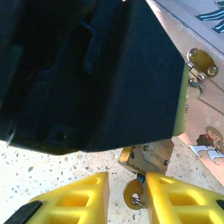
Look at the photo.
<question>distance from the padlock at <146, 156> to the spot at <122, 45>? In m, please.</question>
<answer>0.056 metres.</answer>
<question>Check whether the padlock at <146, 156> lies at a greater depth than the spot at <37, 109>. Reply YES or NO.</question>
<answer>YES.</answer>
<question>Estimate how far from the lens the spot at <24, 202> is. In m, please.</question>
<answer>0.150 metres.</answer>
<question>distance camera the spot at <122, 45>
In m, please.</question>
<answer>0.062 metres.</answer>
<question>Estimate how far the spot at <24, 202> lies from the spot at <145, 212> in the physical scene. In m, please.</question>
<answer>0.099 metres.</answer>
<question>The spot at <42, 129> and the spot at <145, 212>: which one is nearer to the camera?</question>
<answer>The spot at <42, 129>.</answer>
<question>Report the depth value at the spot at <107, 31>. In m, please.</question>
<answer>0.065 metres.</answer>
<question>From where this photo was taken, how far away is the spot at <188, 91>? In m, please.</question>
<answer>0.119 metres.</answer>
